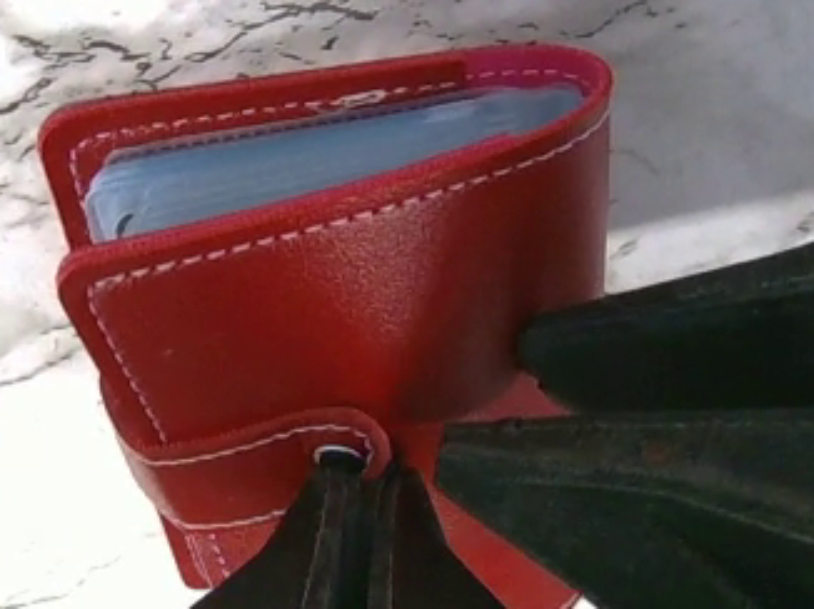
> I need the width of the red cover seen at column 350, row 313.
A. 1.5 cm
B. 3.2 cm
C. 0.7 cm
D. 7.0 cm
D. 7.0 cm
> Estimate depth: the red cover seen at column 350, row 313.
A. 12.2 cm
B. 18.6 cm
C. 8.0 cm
A. 12.2 cm
